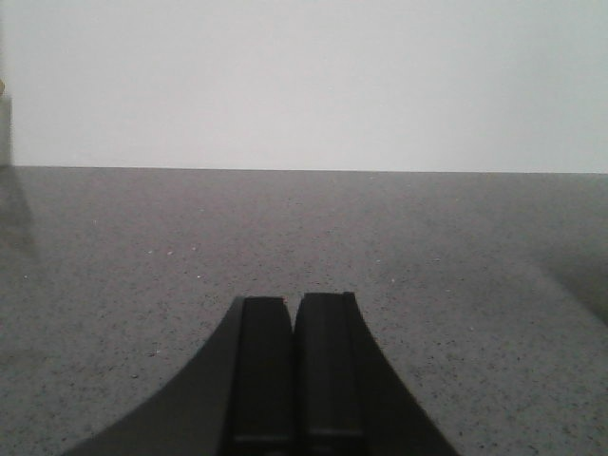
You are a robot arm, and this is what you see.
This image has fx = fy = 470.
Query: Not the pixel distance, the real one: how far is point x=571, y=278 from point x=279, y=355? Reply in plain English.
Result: Somewhere around 0.392 metres.
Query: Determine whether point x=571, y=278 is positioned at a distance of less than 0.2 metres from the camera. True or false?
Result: False.
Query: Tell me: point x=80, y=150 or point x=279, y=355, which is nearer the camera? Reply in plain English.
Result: Point x=279, y=355 is the nearer one.
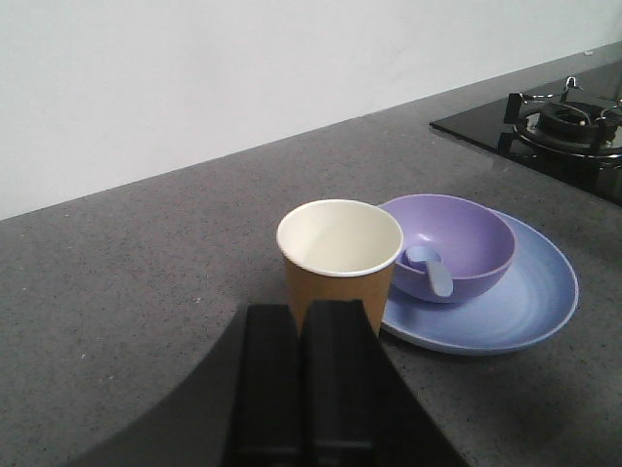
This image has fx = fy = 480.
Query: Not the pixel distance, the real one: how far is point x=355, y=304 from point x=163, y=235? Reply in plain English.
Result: Somewhere around 0.477 metres.
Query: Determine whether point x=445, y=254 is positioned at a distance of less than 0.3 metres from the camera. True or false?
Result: False.
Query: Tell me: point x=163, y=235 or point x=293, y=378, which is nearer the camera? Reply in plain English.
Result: Point x=293, y=378 is the nearer one.
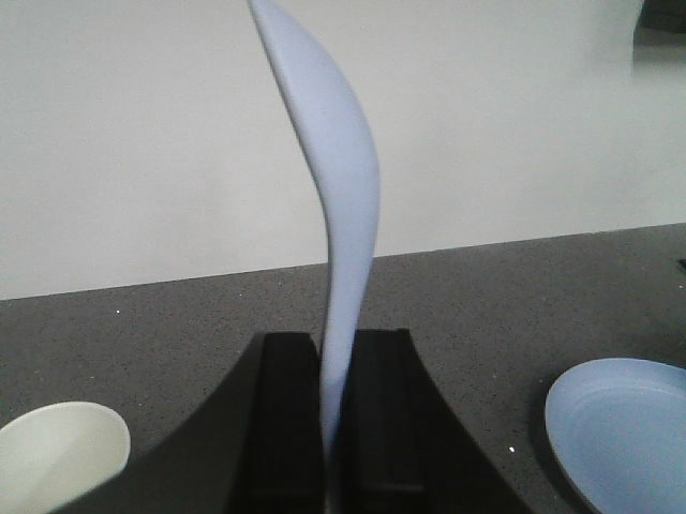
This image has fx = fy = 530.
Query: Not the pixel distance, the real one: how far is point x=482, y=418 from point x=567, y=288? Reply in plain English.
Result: Somewhere around 0.277 metres.
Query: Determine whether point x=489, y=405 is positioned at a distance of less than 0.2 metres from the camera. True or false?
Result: False.
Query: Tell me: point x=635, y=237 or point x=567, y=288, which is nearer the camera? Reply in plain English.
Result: Point x=567, y=288 is the nearer one.
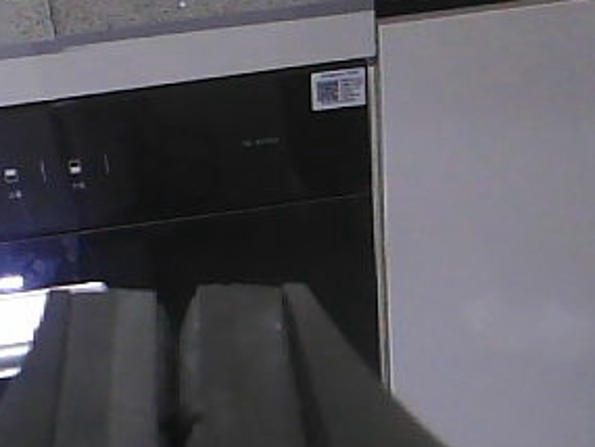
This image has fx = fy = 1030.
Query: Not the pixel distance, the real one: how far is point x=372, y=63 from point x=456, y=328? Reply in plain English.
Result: Somewhere around 0.239 metres.
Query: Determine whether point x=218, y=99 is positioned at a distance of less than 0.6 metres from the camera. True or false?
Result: False.
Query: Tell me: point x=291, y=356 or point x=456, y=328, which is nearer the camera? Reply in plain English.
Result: Point x=291, y=356 is the nearer one.
